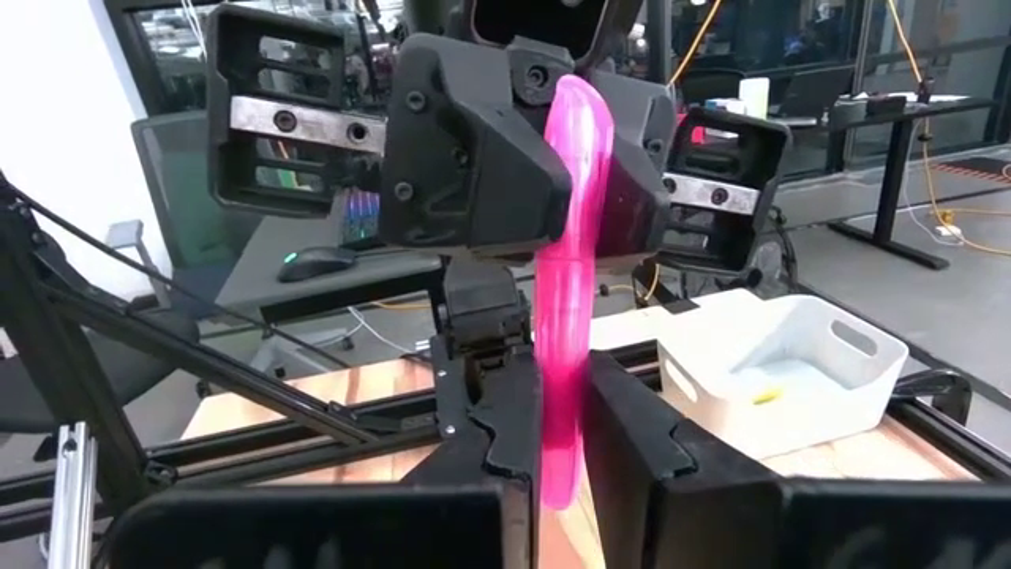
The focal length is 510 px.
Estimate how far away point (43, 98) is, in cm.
235.0
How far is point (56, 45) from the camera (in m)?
2.447
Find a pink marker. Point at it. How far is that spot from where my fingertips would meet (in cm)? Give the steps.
Where the fingertips would meet: at (566, 372), depth: about 10.9 cm
Pink marker: at (580, 124), depth: about 8.9 cm
Ahead = object depth - fingertip depth = 8.9 - 10.9 = -2.0 cm
Right of the fingertips: about 0.0 cm
Down from the fingertips: about -4.6 cm
Total distance = sqrt(ahead^2 + right^2 + down^2) = sqrt((-2.0)^2 + 0.0^2 + (-4.6)^2) = 5.0 cm
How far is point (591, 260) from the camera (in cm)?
9.3
